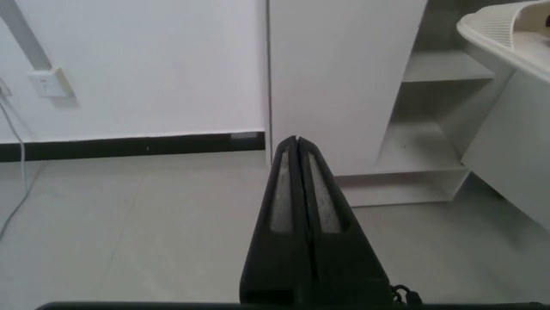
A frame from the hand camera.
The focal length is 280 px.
the white wall socket at pixel (x=48, y=80) width across - 6.8 centimeters.
